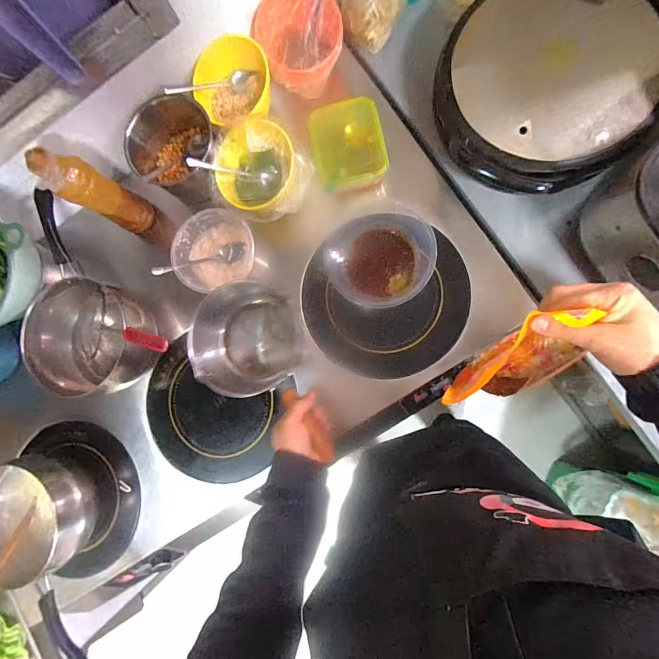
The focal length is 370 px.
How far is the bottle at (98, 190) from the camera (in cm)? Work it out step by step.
Edges: (24, 155), (155, 221)
True span across the view: about 24.5 cm
Apparent span = sqrt((155 - 24)^2 + (221 - 155)^2) = 147 px
Depth = focal length * true span / apparent span = 370 * 24.5 / 147 = 61.7 cm
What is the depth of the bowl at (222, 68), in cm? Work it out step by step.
Edges: (227, 34), (227, 126)
True span across the view: about 15.8 cm
Apparent span = 126 - 34 = 92 px
Depth = focal length * true span / apparent span = 370 * 15.8 / 92 = 63.5 cm
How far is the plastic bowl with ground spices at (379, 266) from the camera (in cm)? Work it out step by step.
Edges: (322, 257), (437, 257)
True span across the view: about 20.2 cm
Apparent span = 437 - 322 = 115 px
Depth = focal length * true span / apparent span = 370 * 20.2 / 115 = 65.0 cm
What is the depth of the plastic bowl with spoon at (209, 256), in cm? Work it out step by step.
Edges: (151, 269), (253, 269)
True span across the view: about 18.3 cm
Apparent span = 253 - 151 = 102 px
Depth = focal length * true span / apparent span = 370 * 18.3 / 102 = 66.4 cm
